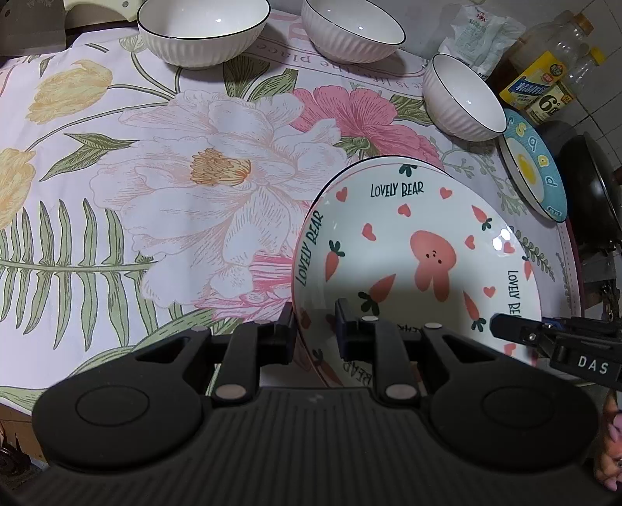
At what distance from the camera does point [540, 353] appear?
140 millimetres
Point [381, 174] vs point [154, 259], which is nearer the lens?
point [154, 259]
Tell me the distance from the viewpoint to point [235, 181].
203 millimetres
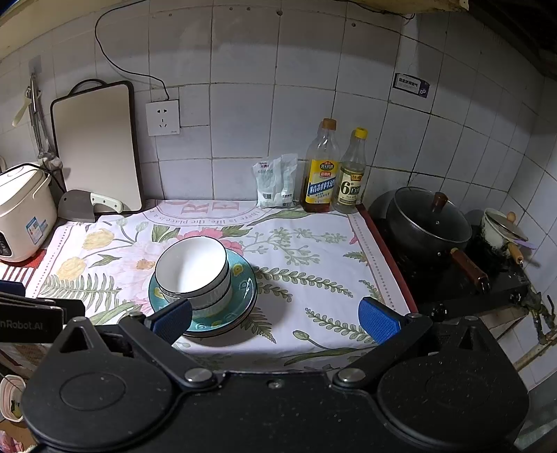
At what distance from the camera does point [462, 191] appear?
777 millimetres
Point [162, 351] vs point [159, 278], which is nearer the lens?
point [162, 351]
Tell me the distance from the viewpoint to point [374, 136].
636 millimetres
